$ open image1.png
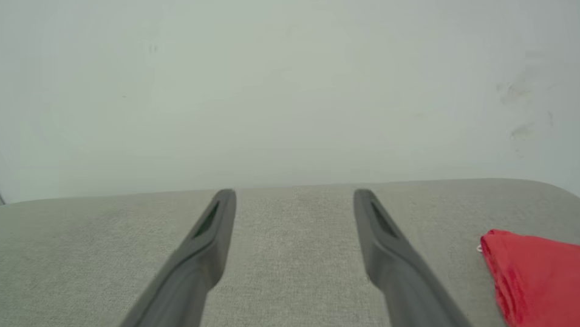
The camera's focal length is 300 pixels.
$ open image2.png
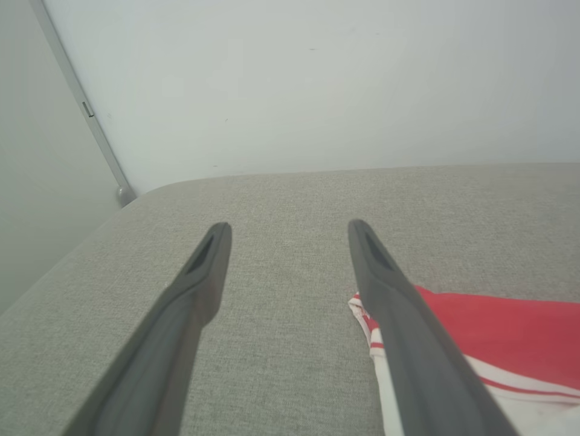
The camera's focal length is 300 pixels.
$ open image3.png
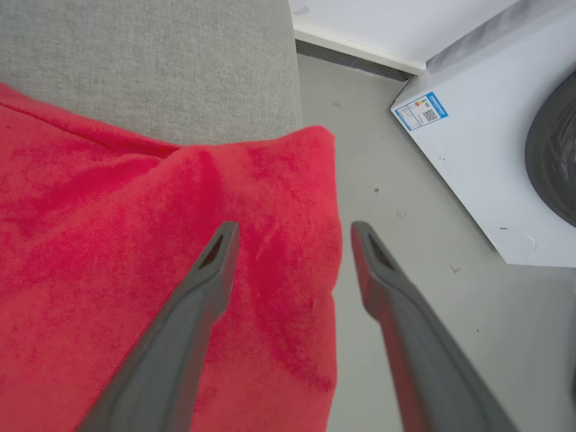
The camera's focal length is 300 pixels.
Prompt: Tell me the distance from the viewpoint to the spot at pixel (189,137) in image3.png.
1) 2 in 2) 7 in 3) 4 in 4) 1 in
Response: 2

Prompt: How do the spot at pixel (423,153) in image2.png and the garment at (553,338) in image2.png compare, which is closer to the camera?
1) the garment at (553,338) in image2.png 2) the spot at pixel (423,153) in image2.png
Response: 1

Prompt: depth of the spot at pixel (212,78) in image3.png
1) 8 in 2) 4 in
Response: 1

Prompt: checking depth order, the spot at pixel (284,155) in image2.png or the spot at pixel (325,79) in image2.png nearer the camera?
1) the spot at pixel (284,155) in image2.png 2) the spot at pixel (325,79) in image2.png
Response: 2

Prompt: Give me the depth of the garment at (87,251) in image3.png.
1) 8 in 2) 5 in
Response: 2

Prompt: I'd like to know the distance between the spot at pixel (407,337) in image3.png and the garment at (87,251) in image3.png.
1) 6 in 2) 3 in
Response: 1

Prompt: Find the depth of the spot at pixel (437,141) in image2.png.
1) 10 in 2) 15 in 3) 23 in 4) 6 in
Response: 3

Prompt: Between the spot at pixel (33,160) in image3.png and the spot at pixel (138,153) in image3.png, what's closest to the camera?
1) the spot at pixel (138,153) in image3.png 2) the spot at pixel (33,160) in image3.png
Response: 2

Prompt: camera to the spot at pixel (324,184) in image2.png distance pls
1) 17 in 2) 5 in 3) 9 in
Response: 1

